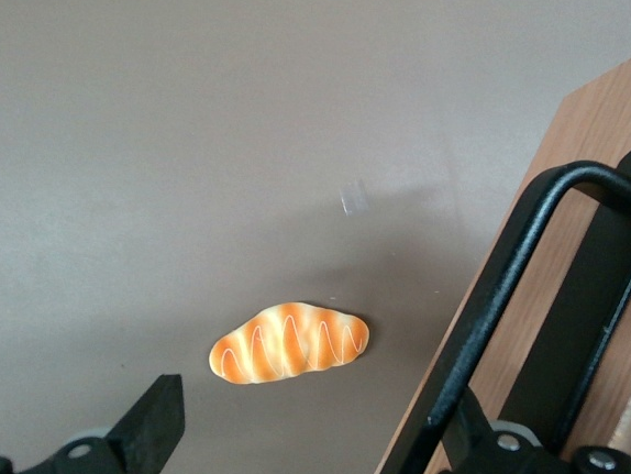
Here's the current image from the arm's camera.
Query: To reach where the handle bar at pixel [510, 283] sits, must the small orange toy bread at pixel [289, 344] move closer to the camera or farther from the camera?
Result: Closer.
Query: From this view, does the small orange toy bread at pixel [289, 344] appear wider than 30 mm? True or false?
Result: True.
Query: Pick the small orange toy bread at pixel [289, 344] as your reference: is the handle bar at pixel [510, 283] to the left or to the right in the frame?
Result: Right.
